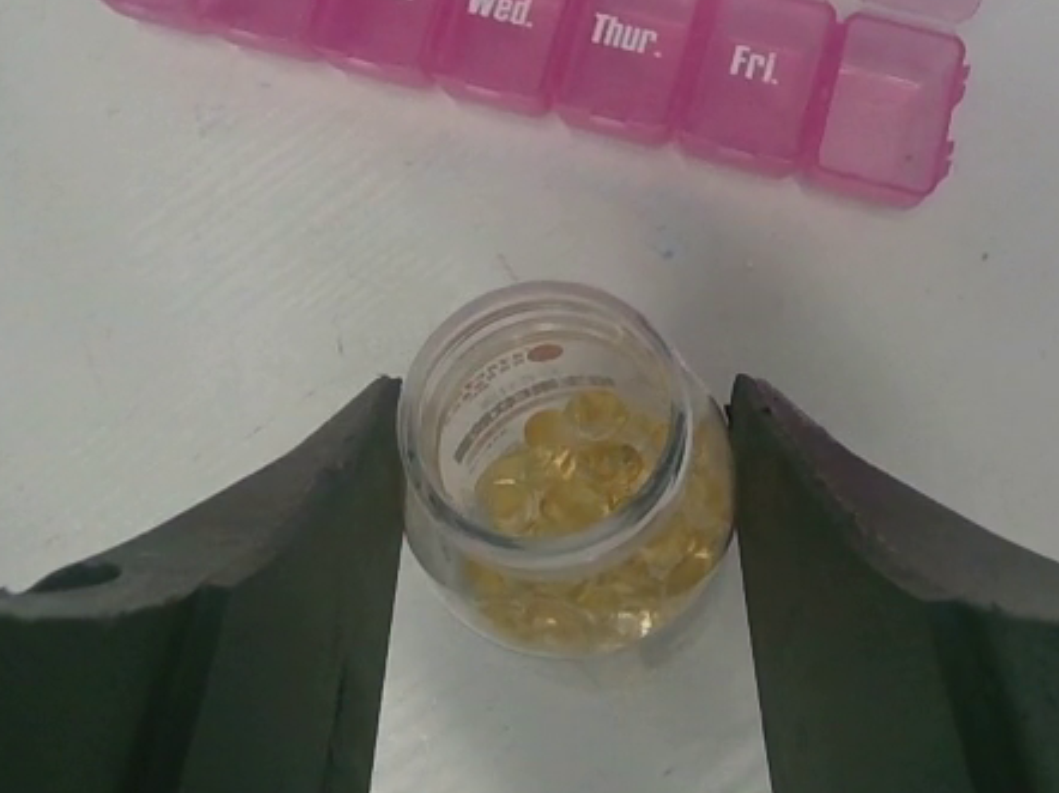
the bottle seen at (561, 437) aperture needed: 4.1 cm
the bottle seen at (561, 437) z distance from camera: 12.1 cm
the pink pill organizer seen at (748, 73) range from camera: 20.0 cm
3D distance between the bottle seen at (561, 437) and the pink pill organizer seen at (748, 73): 10.9 cm
